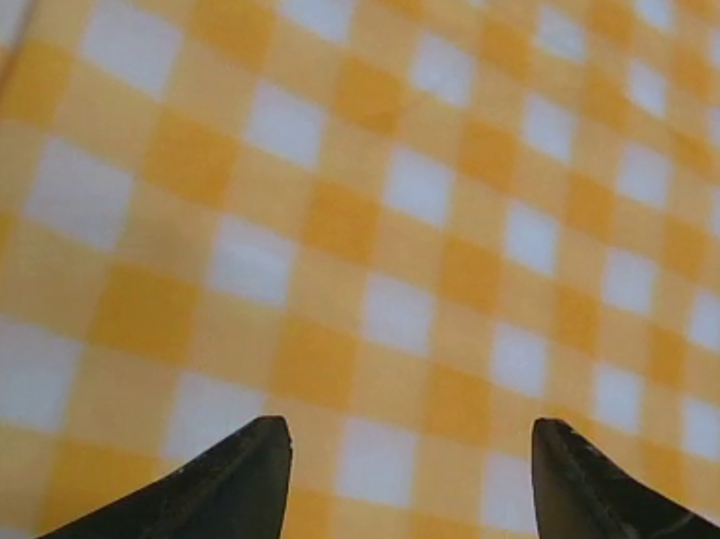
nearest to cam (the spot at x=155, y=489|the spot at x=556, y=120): the spot at x=155, y=489
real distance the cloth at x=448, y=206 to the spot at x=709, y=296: 140 mm
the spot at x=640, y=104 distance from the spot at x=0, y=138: 257 mm
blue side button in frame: no
